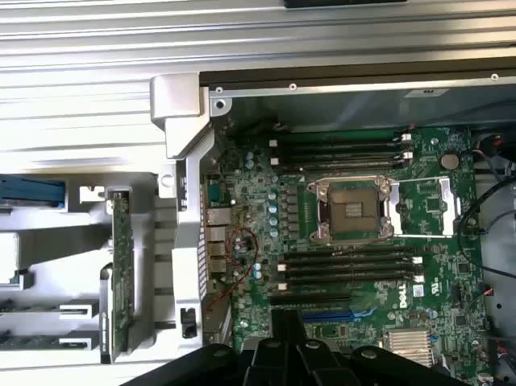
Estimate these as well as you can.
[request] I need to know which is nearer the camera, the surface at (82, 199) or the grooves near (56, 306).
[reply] the surface at (82, 199)
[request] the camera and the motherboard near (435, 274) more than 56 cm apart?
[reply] nope
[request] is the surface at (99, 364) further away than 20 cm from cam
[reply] yep
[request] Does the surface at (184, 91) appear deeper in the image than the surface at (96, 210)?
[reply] nope
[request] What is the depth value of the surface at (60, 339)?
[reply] 34.5 cm
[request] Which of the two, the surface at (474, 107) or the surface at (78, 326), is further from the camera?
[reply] the surface at (78, 326)
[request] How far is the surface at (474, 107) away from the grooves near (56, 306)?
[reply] 48.8 cm
